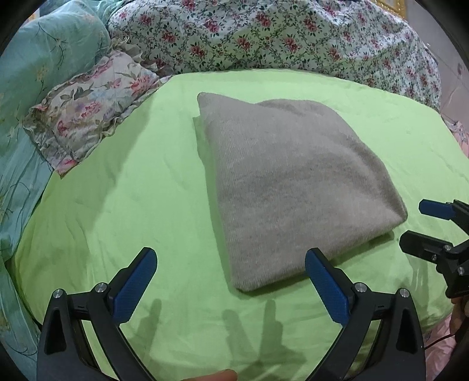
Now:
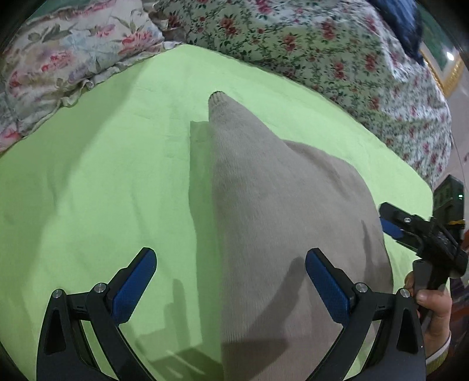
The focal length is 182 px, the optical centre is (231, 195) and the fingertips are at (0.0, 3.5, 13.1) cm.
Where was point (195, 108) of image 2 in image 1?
[194, 108]
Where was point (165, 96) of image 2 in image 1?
[172, 109]
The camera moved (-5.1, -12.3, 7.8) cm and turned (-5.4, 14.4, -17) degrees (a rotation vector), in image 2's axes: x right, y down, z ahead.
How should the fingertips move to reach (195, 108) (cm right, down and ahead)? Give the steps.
Match in image 1: (194, 108)
Lens distortion: too large to triangulate
Depth ~ 24.0 cm
Right of the camera ~ -5.3 cm
Down from the camera ~ -12.7 cm
From the fingertips = (right, down, depth) - fingertips = (-5.3, -12.7, 24.0) - (0.0, 3.5, 13.1) = (-5.3, -16.2, 10.9) cm
Between the fingers? no
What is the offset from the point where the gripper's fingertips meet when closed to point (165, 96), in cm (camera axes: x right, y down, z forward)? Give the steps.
Match in image 1: (172, 109)
Lens distortion: too large to triangulate
Depth ~ 23.5 cm
Right of the camera ~ -10.1 cm
Down from the camera ~ -15.1 cm
From the fingertips = (right, down, depth) - fingertips = (-10.1, -15.1, 23.5) - (0.0, 3.5, 13.1) = (-10.1, -18.6, 10.4) cm
Between the fingers? no
